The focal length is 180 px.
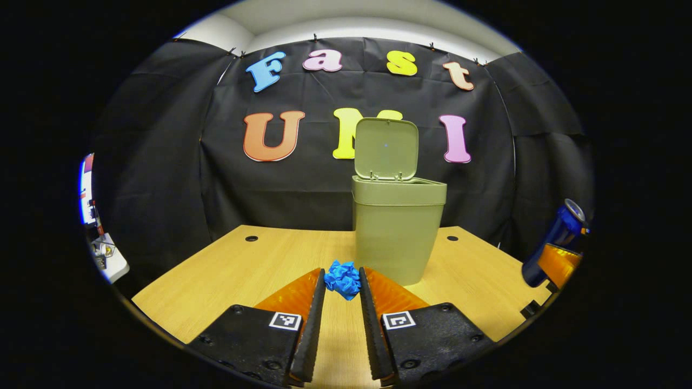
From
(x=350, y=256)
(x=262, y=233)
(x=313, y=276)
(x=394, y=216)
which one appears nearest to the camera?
(x=313, y=276)

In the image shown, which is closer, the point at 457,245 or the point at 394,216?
the point at 394,216

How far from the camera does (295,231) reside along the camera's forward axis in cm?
66.5

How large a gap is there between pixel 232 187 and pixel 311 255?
54.9 cm

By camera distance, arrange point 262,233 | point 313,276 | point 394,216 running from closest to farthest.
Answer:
1. point 313,276
2. point 394,216
3. point 262,233

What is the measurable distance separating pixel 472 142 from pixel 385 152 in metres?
0.652

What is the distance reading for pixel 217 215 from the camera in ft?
2.354

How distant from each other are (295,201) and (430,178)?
0.672m

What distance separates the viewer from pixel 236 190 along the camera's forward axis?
2.319 feet

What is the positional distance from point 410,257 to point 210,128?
1026 mm

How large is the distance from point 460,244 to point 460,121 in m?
0.719

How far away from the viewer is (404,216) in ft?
0.953

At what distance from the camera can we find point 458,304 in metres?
0.241

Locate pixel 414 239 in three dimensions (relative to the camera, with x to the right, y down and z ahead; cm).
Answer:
(13.7, 9.0, 30.3)

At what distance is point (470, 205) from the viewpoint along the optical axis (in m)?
0.738

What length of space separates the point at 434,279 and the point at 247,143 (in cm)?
92.5

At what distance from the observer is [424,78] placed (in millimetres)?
708

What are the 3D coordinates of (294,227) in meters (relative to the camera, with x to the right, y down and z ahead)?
(-0.230, 0.155, 0.773)

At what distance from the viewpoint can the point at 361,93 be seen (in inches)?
28.67

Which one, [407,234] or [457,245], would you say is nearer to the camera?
[407,234]

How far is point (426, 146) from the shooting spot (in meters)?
0.780

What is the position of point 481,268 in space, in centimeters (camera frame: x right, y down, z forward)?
(42.4, 24.4, 36.2)
